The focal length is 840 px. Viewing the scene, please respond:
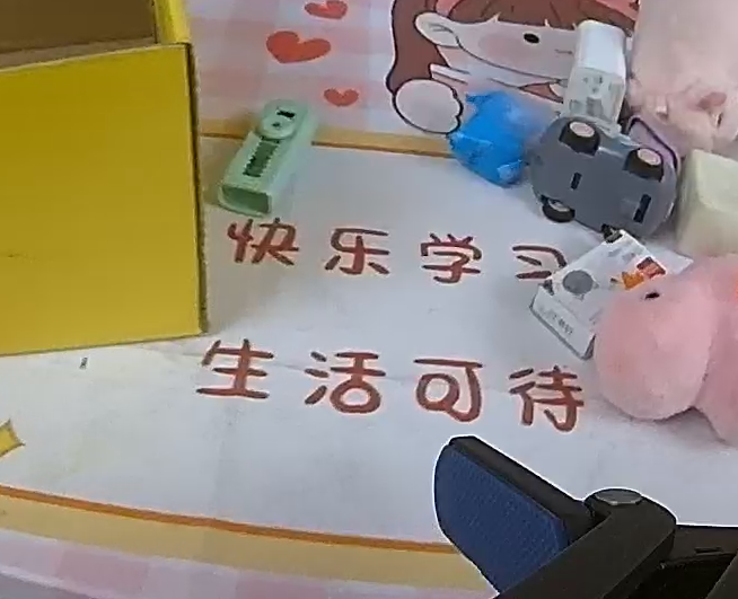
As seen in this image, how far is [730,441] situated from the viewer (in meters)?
0.29

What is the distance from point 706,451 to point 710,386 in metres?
0.03

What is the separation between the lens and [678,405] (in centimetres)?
28.7

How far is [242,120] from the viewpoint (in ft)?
1.30

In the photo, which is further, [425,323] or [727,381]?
[425,323]

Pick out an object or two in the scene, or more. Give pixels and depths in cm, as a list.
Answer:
- pink fluffy toy (693, 357): 27.8 cm
- grey toy car (603, 170): 34.6 cm

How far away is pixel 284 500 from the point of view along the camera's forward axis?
26.5cm

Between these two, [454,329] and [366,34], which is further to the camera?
[366,34]

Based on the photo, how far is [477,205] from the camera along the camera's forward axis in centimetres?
37.1

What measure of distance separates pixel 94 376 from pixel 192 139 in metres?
0.10

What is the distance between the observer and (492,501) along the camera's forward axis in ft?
0.42

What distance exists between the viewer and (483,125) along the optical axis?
37.2cm

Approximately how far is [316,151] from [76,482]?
19.4 centimetres

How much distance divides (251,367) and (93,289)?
6.3cm

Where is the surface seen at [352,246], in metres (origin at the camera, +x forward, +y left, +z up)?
(0.346, 0.007, 0.022)

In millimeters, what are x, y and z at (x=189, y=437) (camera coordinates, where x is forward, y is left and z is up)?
(275, 59, -47)

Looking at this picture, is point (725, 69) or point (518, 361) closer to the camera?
point (518, 361)

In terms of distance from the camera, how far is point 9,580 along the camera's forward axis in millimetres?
233
